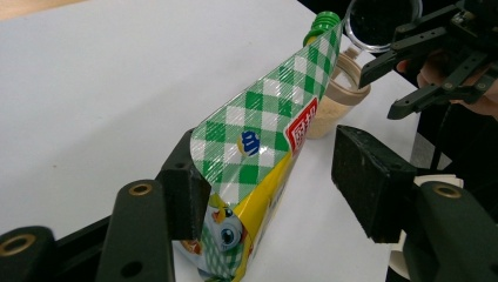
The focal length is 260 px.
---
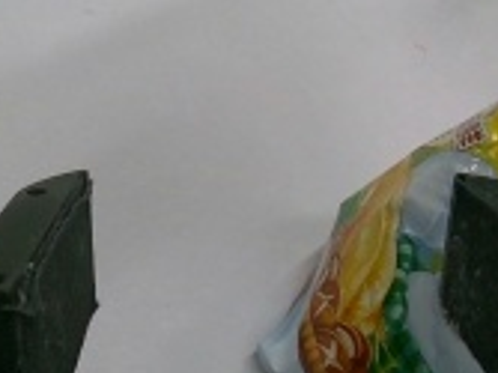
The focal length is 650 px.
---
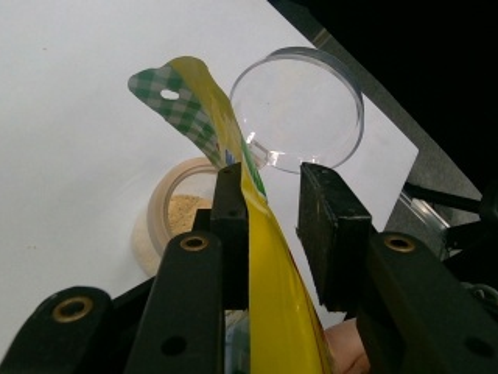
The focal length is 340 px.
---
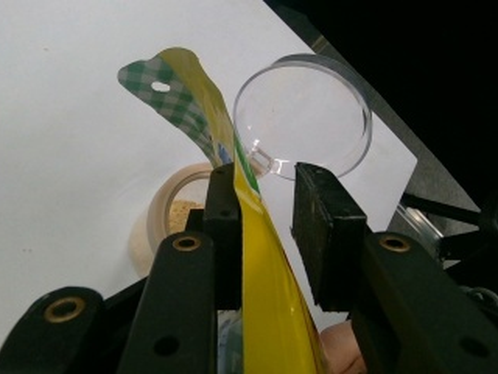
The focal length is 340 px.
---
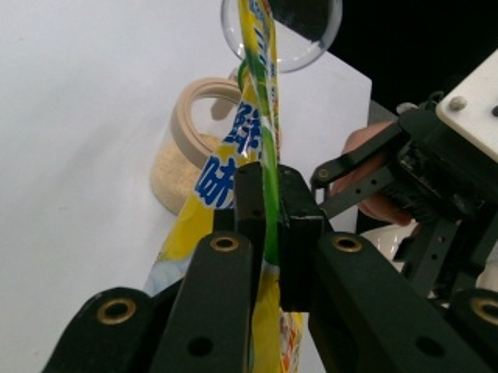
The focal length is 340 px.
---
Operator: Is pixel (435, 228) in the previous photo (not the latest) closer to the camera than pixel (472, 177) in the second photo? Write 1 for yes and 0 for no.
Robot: 0
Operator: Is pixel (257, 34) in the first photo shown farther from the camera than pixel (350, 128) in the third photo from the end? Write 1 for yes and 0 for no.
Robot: 1
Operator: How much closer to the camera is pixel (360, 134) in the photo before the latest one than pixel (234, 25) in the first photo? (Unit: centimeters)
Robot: 24.8 centimetres.
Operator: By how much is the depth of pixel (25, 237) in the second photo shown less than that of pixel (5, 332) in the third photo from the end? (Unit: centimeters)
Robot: 14.0 centimetres.
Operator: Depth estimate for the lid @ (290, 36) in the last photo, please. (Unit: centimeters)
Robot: Approx. 24.1 centimetres.
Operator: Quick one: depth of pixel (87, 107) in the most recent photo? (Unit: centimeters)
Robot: Approx. 29.5 centimetres.
